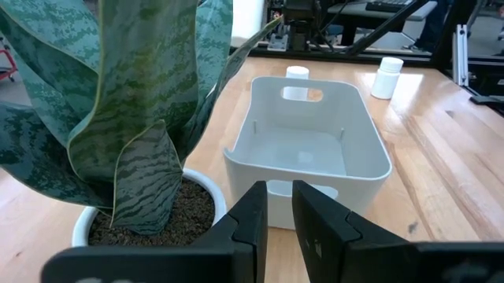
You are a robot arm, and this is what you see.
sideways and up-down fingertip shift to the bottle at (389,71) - Right: 0.231 m; up: 0.024 m.
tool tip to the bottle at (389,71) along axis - 0.376 m.
